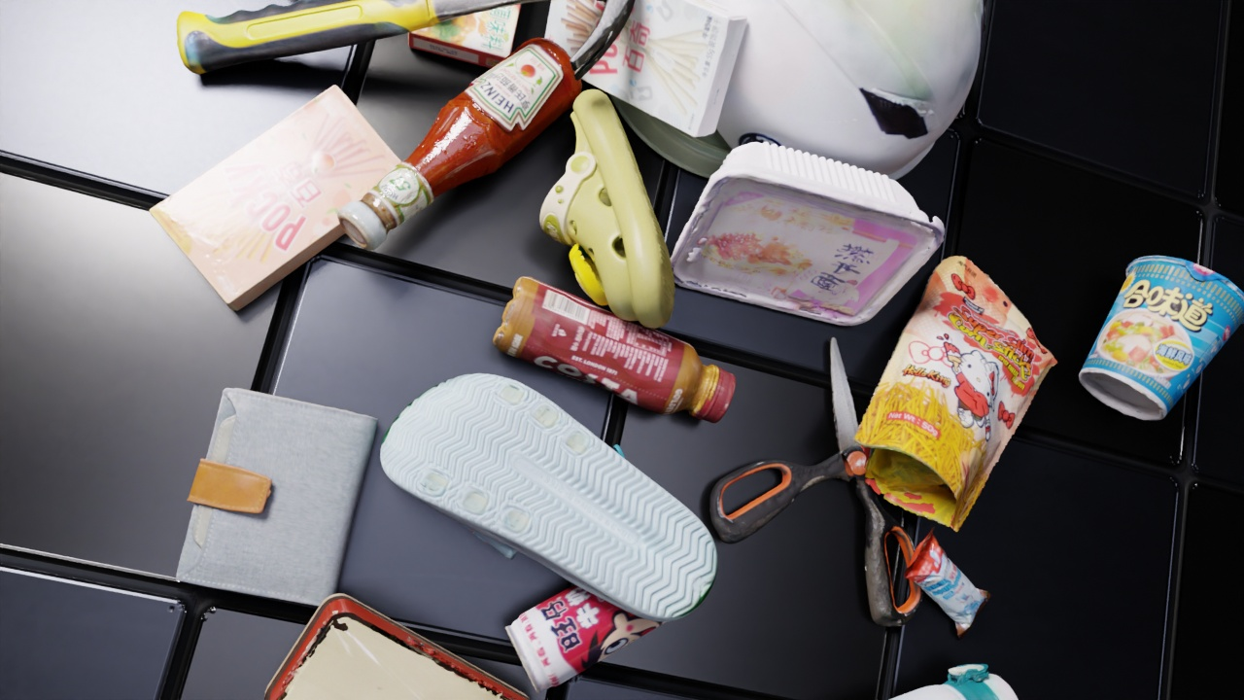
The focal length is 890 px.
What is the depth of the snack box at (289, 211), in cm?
63.0
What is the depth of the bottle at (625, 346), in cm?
64.8
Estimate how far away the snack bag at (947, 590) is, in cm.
68.4
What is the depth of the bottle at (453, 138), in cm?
63.3
